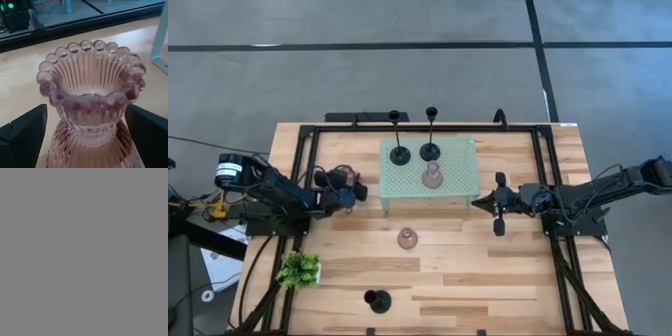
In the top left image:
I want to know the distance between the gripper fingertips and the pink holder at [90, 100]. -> 3.6cm.
